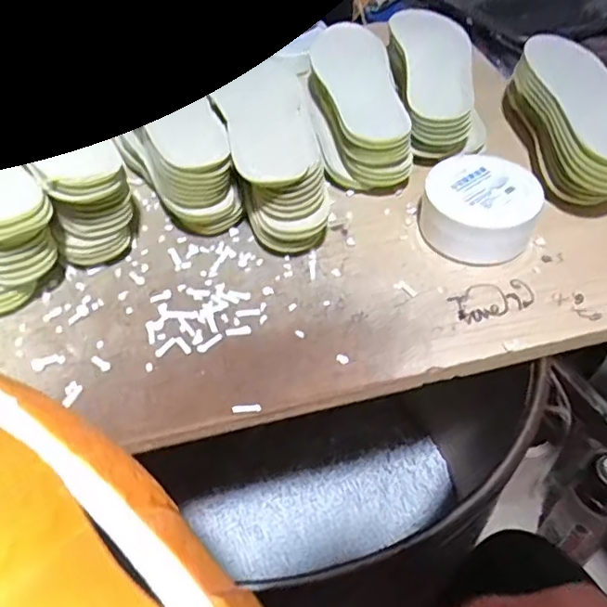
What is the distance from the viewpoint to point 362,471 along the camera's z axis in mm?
930

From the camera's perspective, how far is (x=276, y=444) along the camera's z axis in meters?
0.949

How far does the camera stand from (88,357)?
18.49 inches

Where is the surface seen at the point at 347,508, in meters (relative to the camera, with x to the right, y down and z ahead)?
(0.067, 0.310, 0.889)

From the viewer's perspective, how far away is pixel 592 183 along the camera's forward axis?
55.0 centimetres

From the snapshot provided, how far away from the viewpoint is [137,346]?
47.7 cm

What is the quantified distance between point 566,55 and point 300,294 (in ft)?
1.392

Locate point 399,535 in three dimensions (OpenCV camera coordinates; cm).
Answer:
(13.8, 33.3, 84.6)

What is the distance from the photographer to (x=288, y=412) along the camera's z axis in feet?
1.457

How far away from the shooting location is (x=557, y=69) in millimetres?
664

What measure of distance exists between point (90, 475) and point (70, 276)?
0.986 feet

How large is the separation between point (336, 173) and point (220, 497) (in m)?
0.549

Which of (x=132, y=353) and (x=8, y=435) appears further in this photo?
(x=132, y=353)

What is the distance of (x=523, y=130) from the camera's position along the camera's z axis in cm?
68.1

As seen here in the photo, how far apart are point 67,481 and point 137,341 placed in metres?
0.217

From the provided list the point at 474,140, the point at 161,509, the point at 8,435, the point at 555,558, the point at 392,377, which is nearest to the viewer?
the point at 8,435

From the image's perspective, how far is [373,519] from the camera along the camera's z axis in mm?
864

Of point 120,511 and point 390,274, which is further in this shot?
point 390,274

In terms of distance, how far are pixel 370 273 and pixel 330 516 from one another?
491 mm

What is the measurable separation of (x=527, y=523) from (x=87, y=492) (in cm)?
93.7

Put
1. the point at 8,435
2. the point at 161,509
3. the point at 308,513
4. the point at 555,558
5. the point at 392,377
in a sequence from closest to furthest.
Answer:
the point at 8,435 → the point at 161,509 → the point at 392,377 → the point at 555,558 → the point at 308,513

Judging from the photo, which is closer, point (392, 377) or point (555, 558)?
point (392, 377)

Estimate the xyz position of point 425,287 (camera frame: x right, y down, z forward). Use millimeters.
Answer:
(109, -14, 523)
